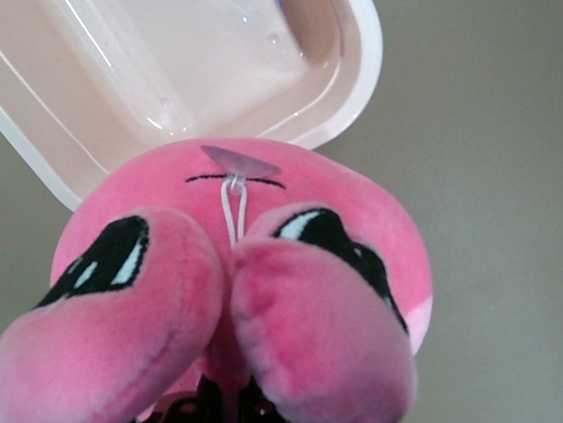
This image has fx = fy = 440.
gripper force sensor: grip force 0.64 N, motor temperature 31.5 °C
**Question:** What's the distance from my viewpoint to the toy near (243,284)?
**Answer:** About 10.1 cm.

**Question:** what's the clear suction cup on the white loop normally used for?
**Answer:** sticking things to smooth surfaces

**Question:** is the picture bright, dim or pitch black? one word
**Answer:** dim

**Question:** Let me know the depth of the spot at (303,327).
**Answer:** About 8.9 cm.

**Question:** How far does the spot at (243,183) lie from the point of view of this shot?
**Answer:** About 13.8 cm.

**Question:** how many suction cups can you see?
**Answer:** just one

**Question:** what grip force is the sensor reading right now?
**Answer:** the grip force is reading 0.64 N.

